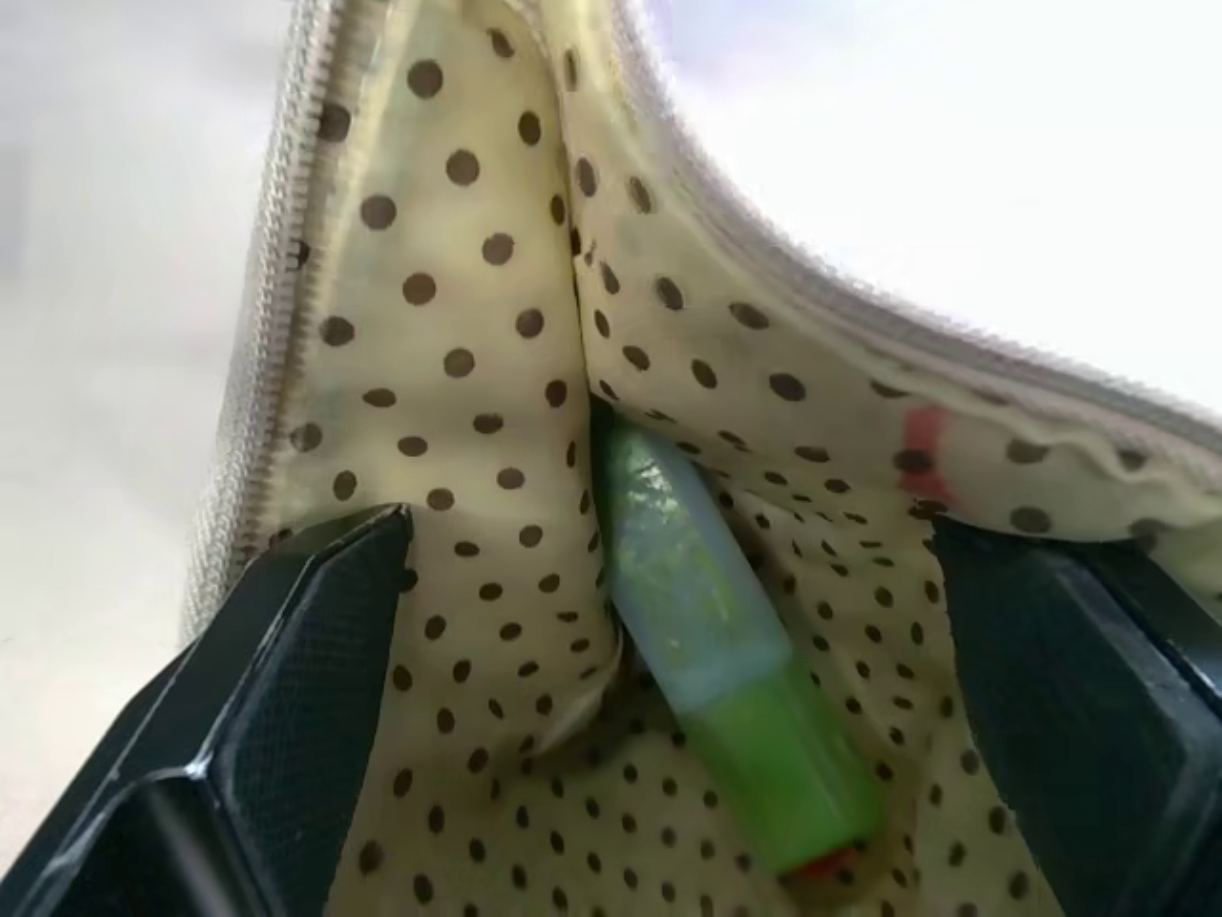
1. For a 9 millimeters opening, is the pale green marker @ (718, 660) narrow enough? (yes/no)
no
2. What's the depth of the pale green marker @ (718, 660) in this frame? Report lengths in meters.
0.109 meters
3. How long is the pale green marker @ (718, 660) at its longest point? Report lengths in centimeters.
6.9 centimeters
